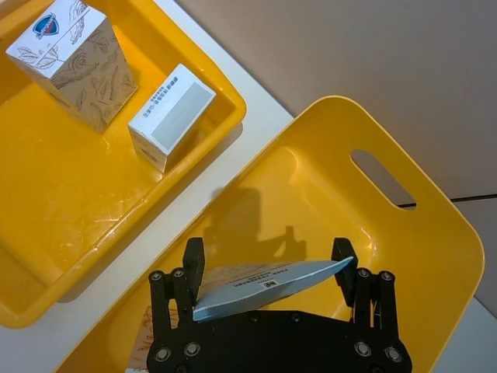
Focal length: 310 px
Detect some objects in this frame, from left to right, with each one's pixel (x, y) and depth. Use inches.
1. yellow plastic tray: [69, 191], 11.2 in
2. floral cardboard box: [72, 50], 8.0 in
3. yellow plastic tray: [304, 191], 13.6 in

